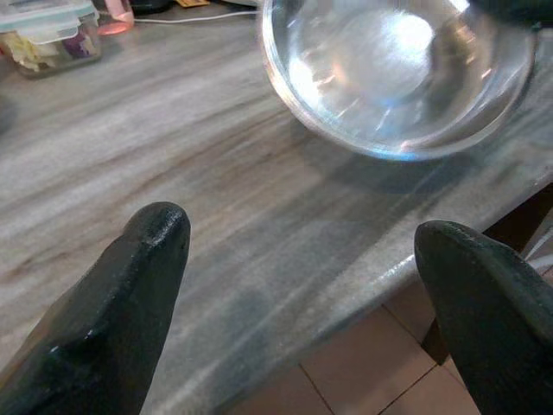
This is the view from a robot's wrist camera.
What's the distance to the surface at <347, 62> from the camera position? -> It's roughly 0.212m from the lens.
Locate a bowl with one point. -> <393, 73>
